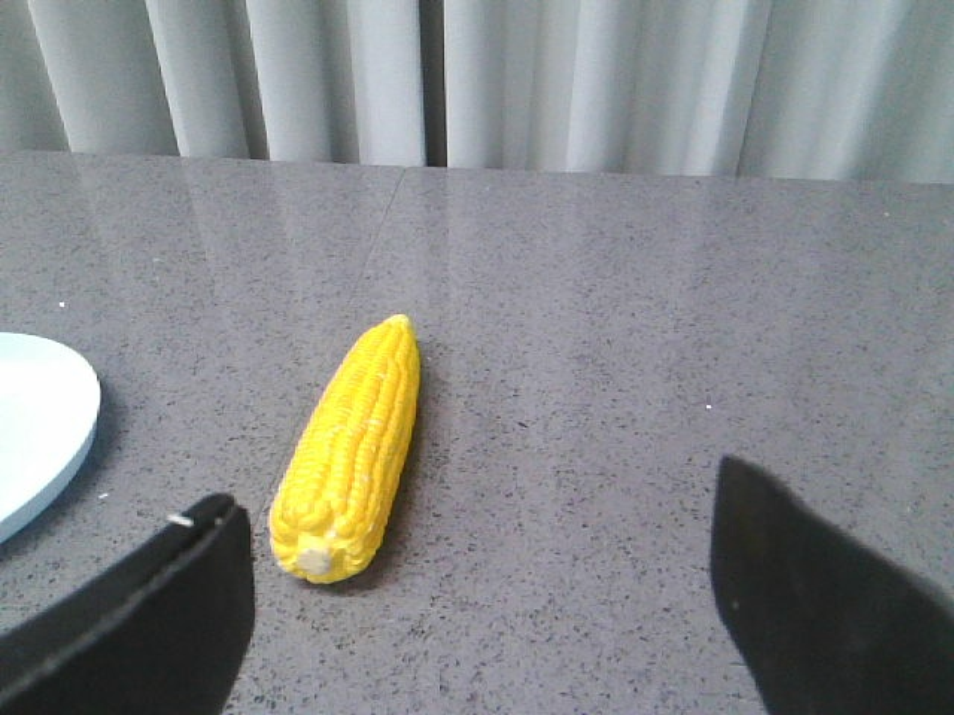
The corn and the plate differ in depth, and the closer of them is the corn.
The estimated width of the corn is 4.7 centimetres.
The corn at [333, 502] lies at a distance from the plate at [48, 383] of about 22.1 centimetres.
